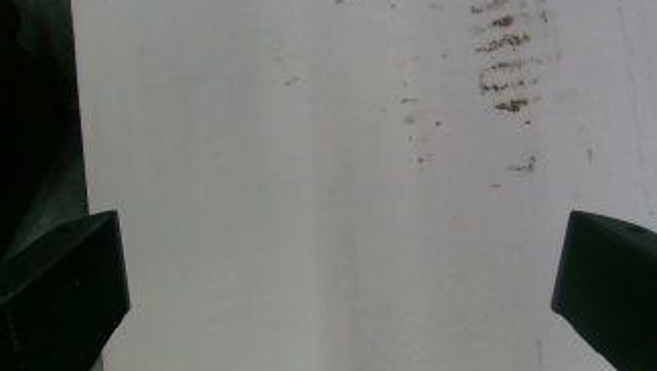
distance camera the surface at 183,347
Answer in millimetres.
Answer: about 234mm
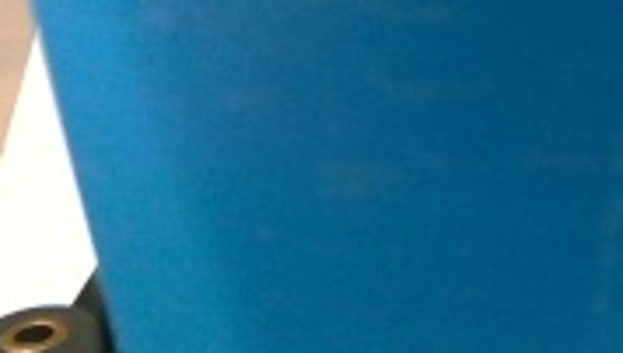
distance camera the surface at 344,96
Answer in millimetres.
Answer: about 45mm
